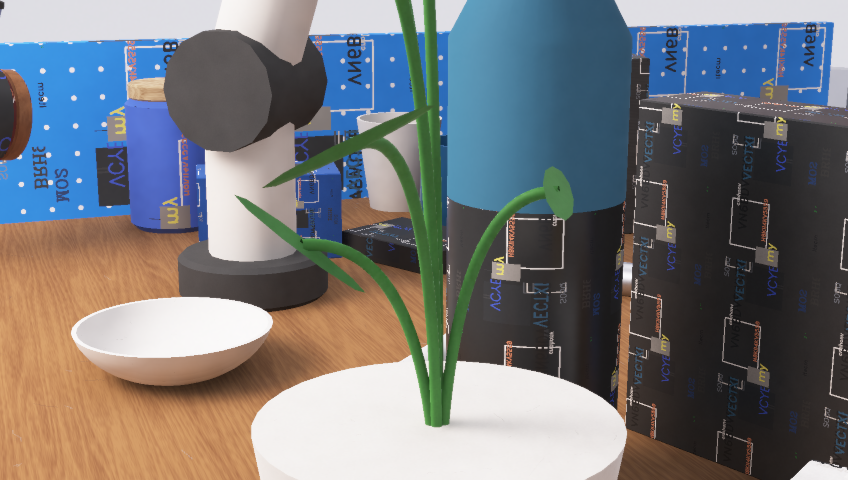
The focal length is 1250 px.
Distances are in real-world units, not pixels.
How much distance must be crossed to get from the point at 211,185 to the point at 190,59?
3.93 inches

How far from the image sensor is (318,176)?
3.572 feet

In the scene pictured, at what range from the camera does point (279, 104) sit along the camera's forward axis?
921 mm

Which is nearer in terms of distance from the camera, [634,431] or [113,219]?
[634,431]

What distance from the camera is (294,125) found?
977mm

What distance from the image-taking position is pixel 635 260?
27.77 inches

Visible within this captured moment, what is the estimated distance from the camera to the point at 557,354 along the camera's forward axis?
23.41 inches

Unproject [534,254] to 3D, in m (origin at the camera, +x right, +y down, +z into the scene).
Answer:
(0.051, 0.007, 0.582)

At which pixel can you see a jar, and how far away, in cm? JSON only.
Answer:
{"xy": [159, 163], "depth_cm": 117.5}

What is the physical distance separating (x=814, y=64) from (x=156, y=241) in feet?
2.95

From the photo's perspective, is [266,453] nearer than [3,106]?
Yes

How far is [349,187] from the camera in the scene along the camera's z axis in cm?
143.1

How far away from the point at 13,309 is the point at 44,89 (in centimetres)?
40.1

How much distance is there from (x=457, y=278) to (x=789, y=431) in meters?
0.19

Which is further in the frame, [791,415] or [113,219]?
[113,219]

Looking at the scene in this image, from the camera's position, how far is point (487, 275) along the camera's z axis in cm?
59.3

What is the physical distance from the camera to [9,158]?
3.608 ft

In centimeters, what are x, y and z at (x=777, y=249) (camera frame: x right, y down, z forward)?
(17.8, 0.5, 63.2)
